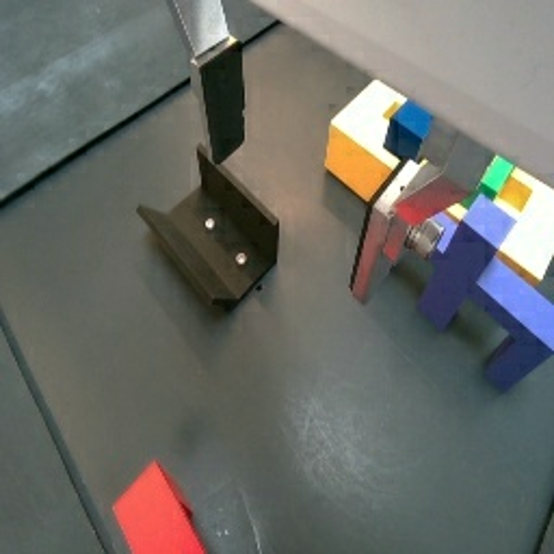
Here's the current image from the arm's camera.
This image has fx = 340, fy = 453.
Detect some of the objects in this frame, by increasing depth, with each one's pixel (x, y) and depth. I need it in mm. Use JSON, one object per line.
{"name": "red block", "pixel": [154, 518], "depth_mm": 197}
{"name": "blue block", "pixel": [485, 226], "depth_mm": 251}
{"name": "blue block", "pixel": [526, 317], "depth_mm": 255}
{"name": "blue block", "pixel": [449, 226], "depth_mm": 294}
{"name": "green block", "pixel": [500, 169], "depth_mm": 303}
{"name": "yellow block", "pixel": [457, 210], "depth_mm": 320}
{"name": "green block", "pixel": [468, 202], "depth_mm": 321}
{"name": "blue block", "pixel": [410, 126], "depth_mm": 330}
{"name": "yellow block", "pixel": [516, 191], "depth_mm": 344}
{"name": "black metal bracket", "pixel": [223, 241], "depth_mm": 365}
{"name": "yellow block", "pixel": [355, 154], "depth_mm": 370}

